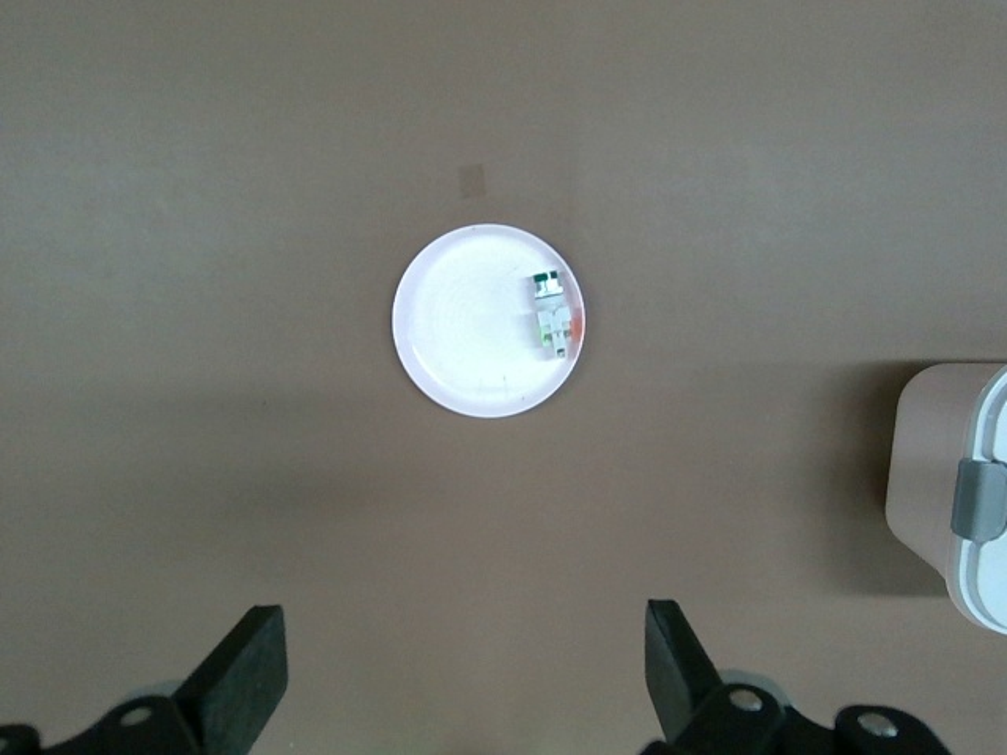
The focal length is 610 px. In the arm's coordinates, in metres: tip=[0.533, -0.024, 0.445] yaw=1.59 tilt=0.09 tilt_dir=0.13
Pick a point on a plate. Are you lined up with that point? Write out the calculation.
Plate: at (469, 349)
Spot straight below the gripper: (493, 367)
Error right in the image ≈ -0.024 m
Error up in the image ≈ 0.018 m
Image right, in the arm's axes = (cos(yaw), sin(yaw)) = (cos(1.59), sin(1.59)) = (-0.019, 1.000)
Image up, in the arm's axes = (-sin(yaw), cos(yaw)) = (-1.000, -0.019)
Move = error right × image right + error up × image up = -0.024 × (-0.019, 1.000) + 0.018 × (-1.000, -0.019) = (-0.018, -0.024) m
New position = tip + move = (0.533, -0.024) + (-0.018, -0.024) = (0.515, -0.048) m
Distance to move = √((-0.018)² + (-0.024)²) = 0.030 m
Lined up (within 0.02 m)? 0.030 ≥ 0.02, so no
